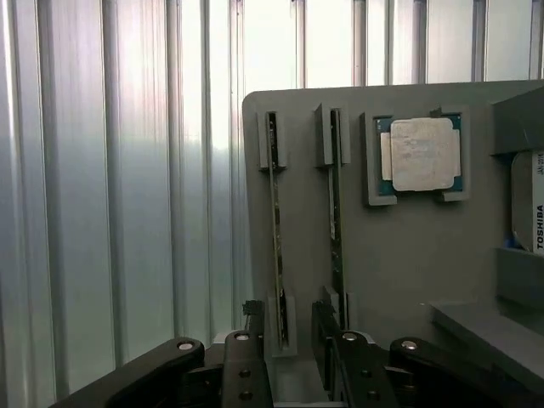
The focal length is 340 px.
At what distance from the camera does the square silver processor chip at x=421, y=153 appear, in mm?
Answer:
199 mm
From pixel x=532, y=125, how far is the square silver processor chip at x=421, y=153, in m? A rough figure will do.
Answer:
0.06 m
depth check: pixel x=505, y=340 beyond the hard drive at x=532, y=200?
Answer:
No
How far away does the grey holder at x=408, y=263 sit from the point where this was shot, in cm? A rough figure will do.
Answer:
21 cm
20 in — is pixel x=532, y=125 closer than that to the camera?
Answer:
Yes
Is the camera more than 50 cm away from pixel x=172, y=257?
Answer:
No
